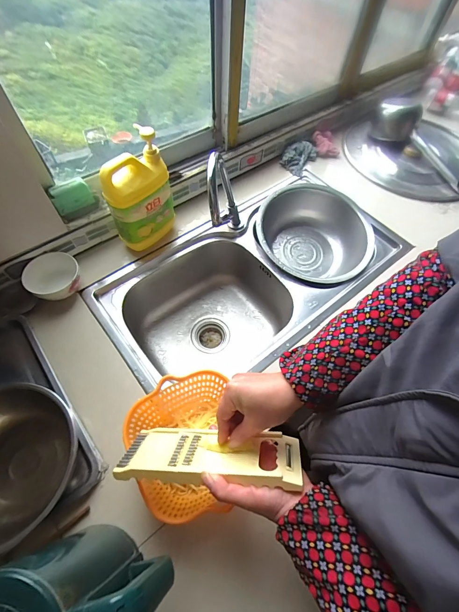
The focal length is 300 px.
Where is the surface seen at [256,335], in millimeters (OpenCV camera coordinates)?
(77, 85, 857)

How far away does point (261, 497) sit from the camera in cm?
35.3

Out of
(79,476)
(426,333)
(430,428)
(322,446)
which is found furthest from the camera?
(79,476)

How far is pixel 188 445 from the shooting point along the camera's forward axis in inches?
16.77

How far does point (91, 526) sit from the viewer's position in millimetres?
464

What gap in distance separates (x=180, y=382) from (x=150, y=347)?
0.331 m

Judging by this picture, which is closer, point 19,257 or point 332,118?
point 19,257

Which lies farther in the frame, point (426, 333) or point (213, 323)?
point (213, 323)

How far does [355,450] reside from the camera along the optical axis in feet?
1.039

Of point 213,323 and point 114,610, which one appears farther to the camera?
point 213,323

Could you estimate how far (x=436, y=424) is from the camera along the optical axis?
0.198 meters

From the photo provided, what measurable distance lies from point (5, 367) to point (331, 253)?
881mm

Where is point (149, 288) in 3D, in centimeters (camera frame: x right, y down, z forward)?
(-21.7, -4.9, 81.5)

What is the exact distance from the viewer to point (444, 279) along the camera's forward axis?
1.073 feet

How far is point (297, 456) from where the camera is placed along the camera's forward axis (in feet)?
1.294

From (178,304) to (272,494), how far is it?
61.7 cm

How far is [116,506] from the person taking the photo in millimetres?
483

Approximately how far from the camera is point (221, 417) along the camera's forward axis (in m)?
0.390

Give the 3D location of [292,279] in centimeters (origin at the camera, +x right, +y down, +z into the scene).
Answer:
(15.8, -6.7, 74.8)

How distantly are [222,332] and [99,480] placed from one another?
476mm

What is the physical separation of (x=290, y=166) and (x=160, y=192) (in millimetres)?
494

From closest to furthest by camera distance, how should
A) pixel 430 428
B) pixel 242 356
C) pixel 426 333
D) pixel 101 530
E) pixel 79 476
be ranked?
pixel 430 428
pixel 426 333
pixel 101 530
pixel 79 476
pixel 242 356

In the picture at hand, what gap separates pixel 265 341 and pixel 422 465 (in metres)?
0.628
